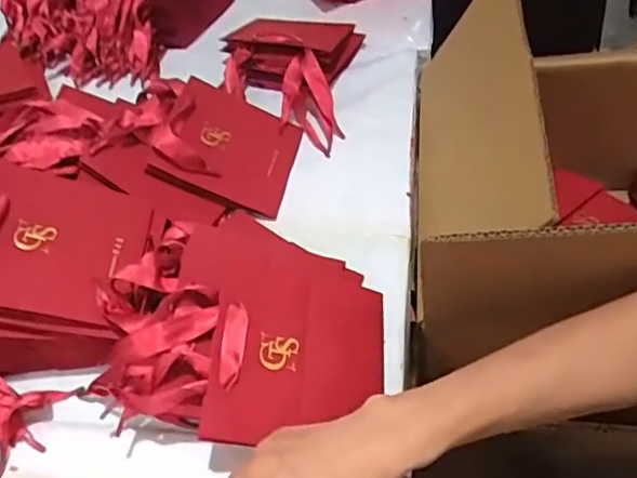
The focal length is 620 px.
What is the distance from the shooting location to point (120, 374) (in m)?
0.48

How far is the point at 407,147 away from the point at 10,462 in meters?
0.49

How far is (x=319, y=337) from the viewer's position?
0.49 meters

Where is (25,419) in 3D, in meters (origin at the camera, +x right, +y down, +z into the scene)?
(-0.240, 0.147, 0.511)

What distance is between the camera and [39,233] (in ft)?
1.73

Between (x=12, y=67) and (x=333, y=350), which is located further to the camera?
(x=12, y=67)

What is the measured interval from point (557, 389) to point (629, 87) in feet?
1.61

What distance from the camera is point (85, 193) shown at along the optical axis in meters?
0.58

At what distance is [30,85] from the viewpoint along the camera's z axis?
0.80 m

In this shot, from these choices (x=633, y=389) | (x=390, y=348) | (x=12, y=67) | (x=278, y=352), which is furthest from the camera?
(x=12, y=67)

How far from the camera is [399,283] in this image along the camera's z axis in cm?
57.1

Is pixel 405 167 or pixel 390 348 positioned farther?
pixel 405 167

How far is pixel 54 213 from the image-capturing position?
54.5cm

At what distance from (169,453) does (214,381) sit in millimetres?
83

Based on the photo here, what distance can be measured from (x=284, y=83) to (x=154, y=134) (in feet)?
0.59

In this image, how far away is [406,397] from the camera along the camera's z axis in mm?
404

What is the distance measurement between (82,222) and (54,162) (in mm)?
89

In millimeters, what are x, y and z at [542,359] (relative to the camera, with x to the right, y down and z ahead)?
(141, 76, 392)

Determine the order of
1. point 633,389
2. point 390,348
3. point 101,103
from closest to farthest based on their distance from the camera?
point 633,389
point 390,348
point 101,103

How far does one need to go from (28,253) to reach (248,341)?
0.20 m

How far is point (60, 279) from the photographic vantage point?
0.51 metres

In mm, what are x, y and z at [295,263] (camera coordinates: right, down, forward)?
(-20, 22, 556)
